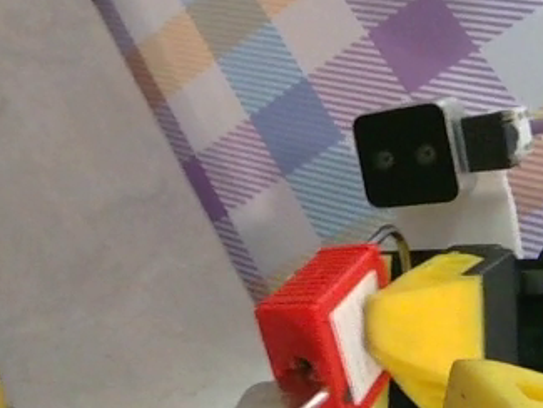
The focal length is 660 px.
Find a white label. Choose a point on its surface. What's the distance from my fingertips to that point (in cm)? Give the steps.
Where the fingertips would meet: at (223, 397), depth ≈ 9.3 cm
White label: at (348, 315), depth ≈ 18.0 cm
Forward = object depth - fingertip depth = 18.0 - 9.3 = 8.7 cm
Right of the fingertips ≈ 3.5 cm
Down from the fingertips ≈ 1.0 cm
Distance = sqrt(forward^2 + right^2 + down^2) = sqrt(8.7^2 + 3.5^2 + 1.0^2) = 9.4 cm
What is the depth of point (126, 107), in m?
0.740
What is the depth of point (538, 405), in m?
0.075
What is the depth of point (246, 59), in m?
0.833
